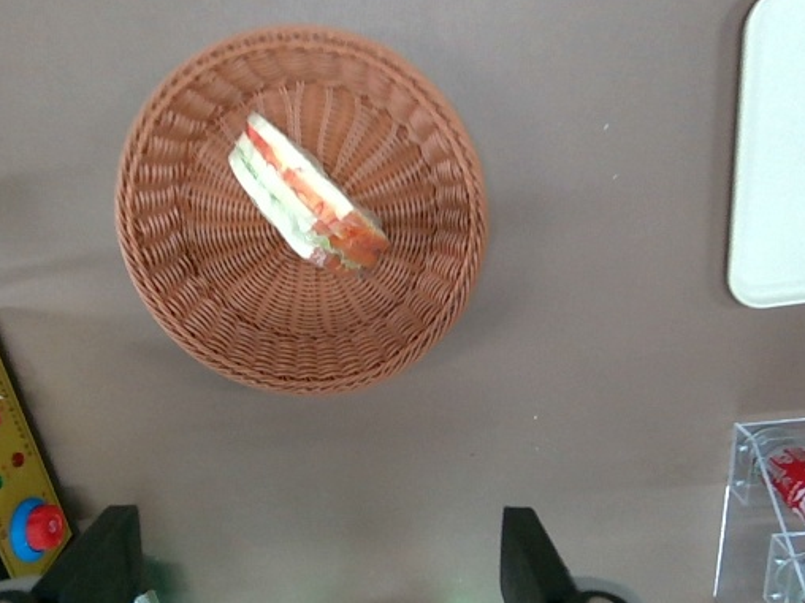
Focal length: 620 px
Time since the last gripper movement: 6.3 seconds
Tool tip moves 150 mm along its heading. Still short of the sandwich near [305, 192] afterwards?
yes
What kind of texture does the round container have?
It has a woven, wicker-like texture.
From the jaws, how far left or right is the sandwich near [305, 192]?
33 mm left
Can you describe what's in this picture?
A sandwich lies in a round woven basket on a grey surface, with a white tray, a clear holder with a red-labelled item, and a yellow panel with a red button partly visible at the edges.
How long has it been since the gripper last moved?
It has been 6.3 seconds since the gripper last moved.
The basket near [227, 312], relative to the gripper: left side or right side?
left
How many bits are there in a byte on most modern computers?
Eight bits
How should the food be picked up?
Gently, without squeezing it.
